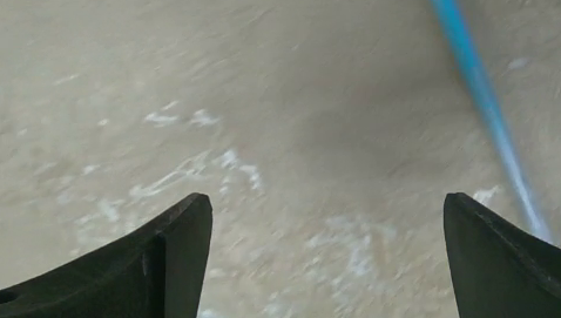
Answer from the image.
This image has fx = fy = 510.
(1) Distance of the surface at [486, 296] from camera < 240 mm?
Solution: Yes
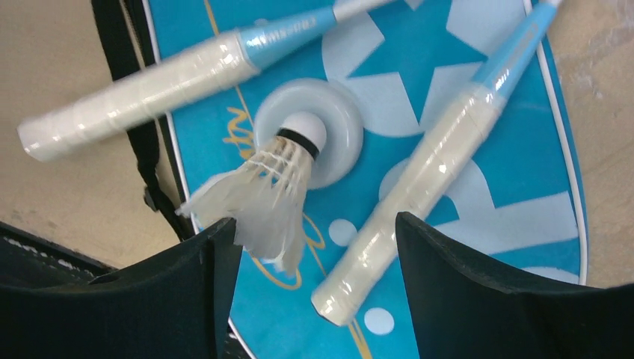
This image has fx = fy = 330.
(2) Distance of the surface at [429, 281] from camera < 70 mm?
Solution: No
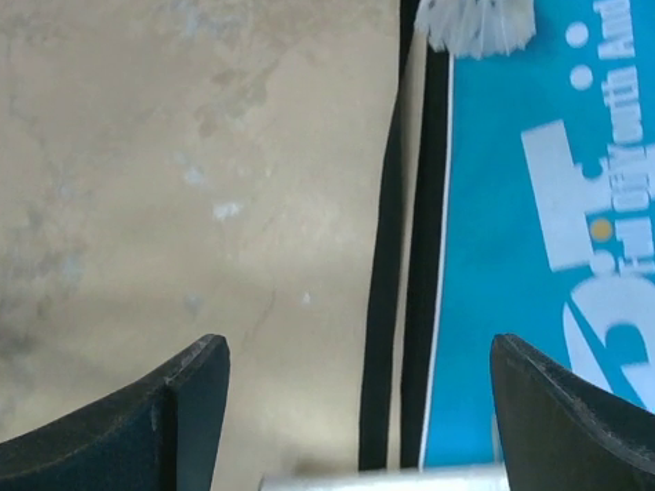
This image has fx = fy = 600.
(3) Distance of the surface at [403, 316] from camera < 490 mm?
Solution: Yes
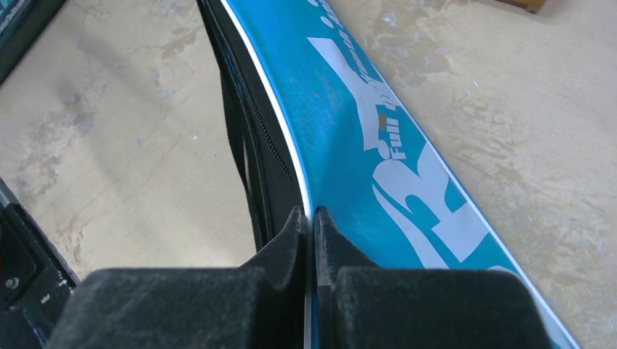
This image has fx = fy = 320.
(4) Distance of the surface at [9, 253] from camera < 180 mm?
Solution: No
